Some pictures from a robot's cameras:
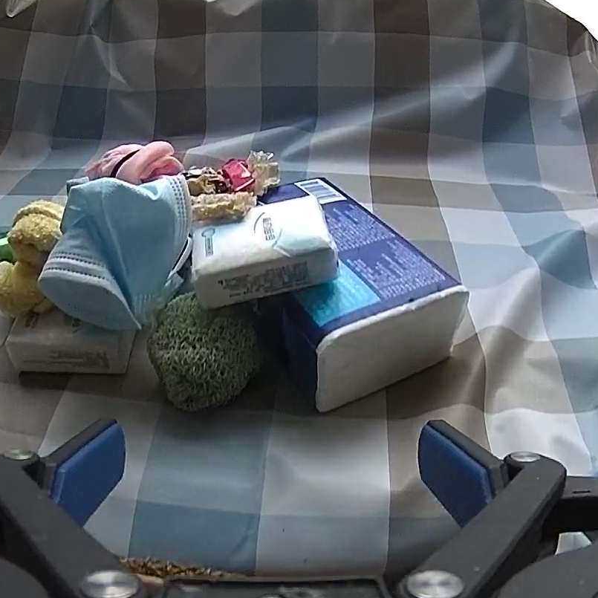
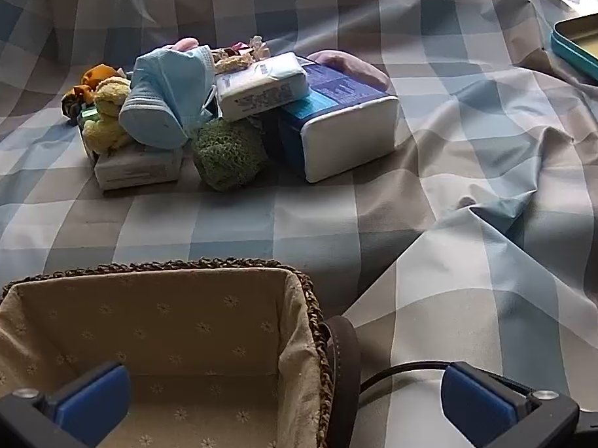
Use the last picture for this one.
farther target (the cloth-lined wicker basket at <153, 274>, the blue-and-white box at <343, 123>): the blue-and-white box
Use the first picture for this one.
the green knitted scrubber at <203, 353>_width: 2.3 in
